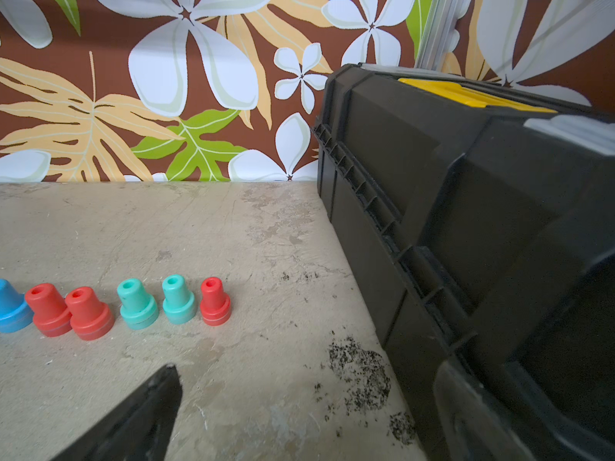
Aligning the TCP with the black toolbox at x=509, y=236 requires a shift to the right.
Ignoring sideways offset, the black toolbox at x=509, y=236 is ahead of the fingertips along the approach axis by 3.5 cm.
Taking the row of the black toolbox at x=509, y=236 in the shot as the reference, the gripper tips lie below it.
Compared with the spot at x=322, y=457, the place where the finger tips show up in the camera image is higher.
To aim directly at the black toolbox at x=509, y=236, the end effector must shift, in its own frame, up.
